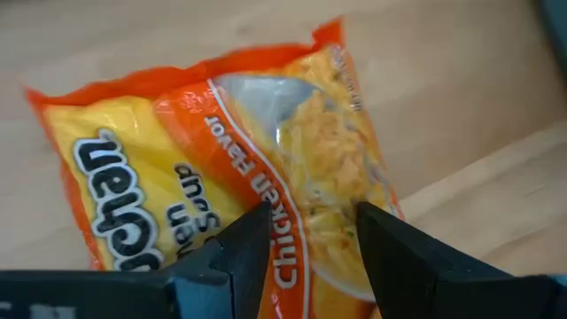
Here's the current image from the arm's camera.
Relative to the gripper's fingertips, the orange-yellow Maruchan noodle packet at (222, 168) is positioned 3.3cm left, 1.8cm up and 0.1cm forward.
